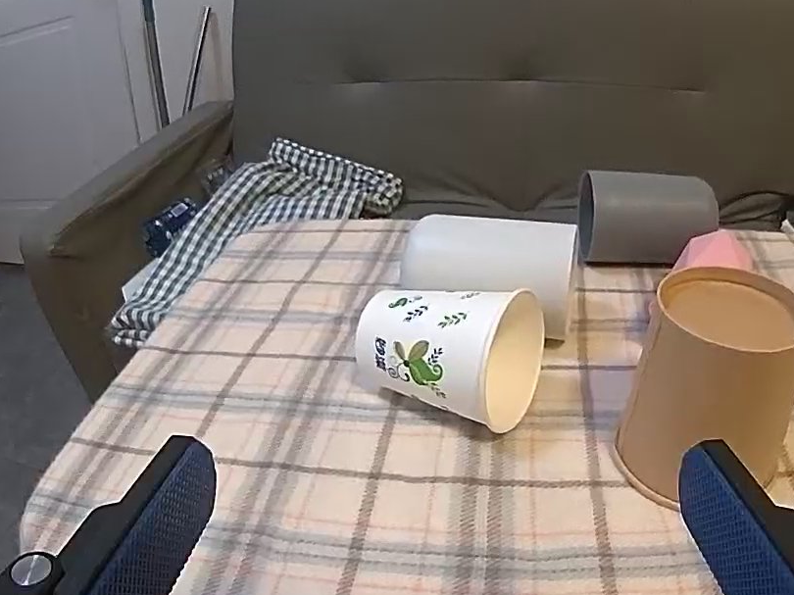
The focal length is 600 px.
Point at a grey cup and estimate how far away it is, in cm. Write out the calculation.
Position in the image: (650, 216)
Edge pixels: (647, 266), (648, 173)
Size in pixels = √((648 - 647)² + (266 - 173)²) = 93 px
Actual size ≈ 7.0 cm
Depth = focal length × actual size / size in pixels = 600 × 7.0 / 93 = 45.2 cm
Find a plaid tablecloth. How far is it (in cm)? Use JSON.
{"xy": [429, 518], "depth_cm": 25.0}
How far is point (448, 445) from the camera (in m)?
0.291
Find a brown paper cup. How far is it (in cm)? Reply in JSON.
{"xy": [714, 380], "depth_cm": 21.8}
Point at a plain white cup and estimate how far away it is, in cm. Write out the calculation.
Position in the image: (493, 268)
Edge pixels: (400, 270), (575, 282)
Size in pixels = √((575 - 400)² + (282 - 270)²) = 175 px
Actual size ≈ 10.2 cm
Depth = focal length × actual size / size in pixels = 600 × 10.2 / 175 = 35.0 cm
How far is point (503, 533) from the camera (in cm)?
24.1
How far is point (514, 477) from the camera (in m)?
0.271
